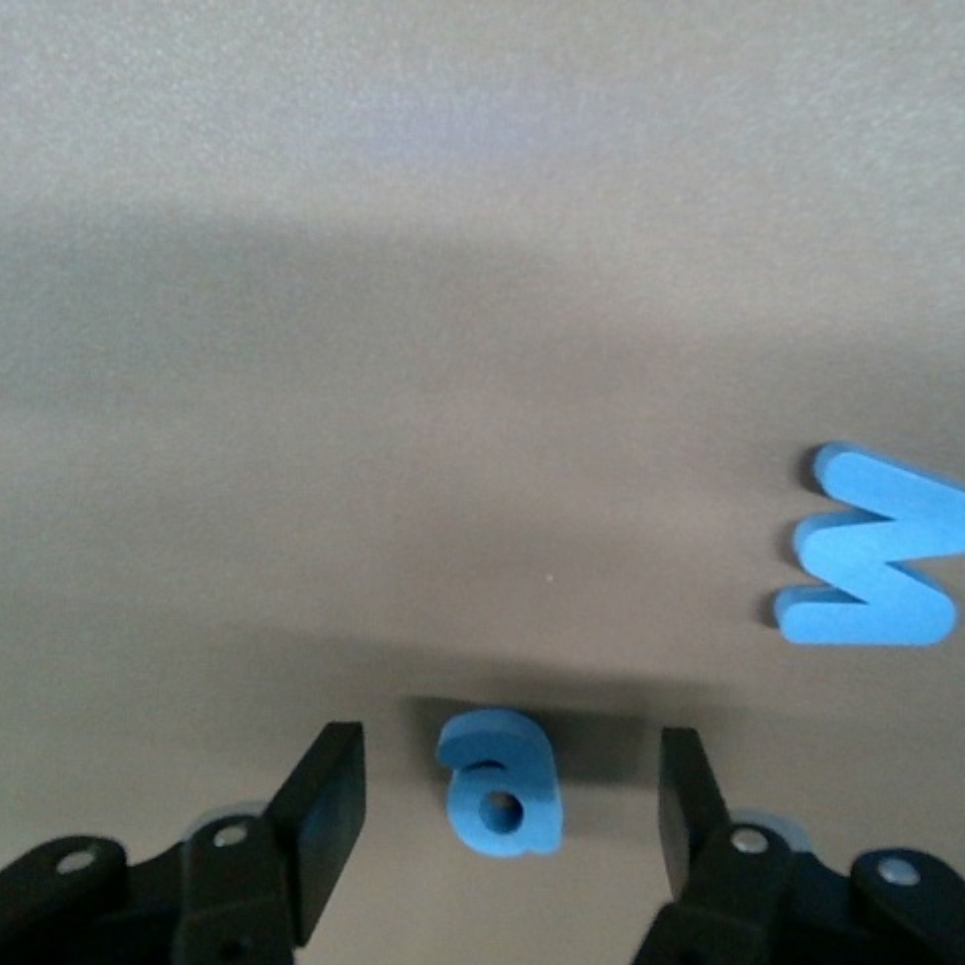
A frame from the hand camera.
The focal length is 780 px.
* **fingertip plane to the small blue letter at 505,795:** 0.3 inches.
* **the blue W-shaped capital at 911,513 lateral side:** Right.
